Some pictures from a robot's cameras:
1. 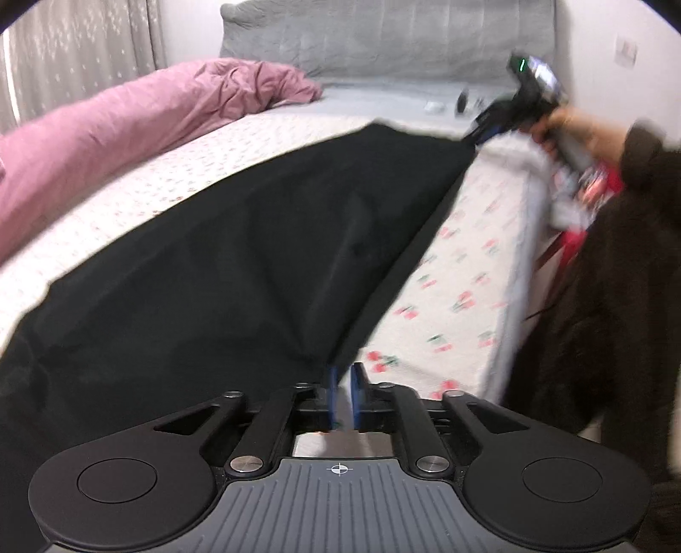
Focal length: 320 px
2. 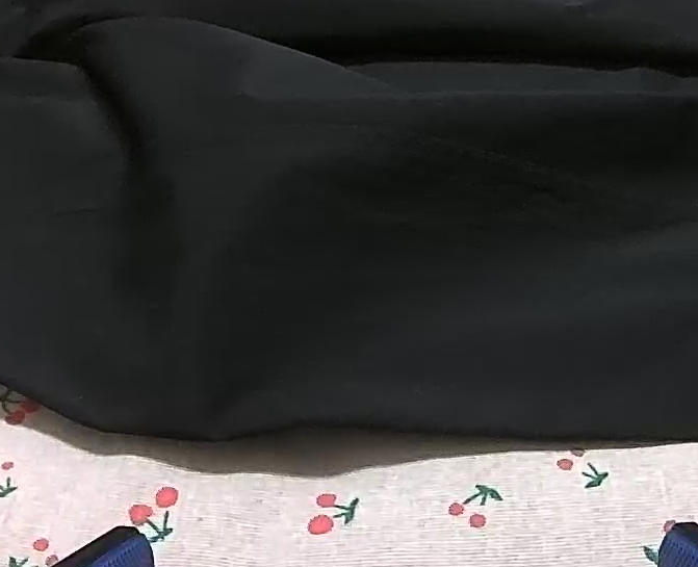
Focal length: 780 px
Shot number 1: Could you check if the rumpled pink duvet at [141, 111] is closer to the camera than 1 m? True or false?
true
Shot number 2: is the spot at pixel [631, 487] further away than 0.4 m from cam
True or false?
false
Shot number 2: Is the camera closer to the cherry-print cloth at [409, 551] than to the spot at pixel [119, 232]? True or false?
true
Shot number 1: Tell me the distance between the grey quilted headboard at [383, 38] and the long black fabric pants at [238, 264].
Approximately 1.223 m.
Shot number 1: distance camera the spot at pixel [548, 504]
Its depth is about 0.040 m.
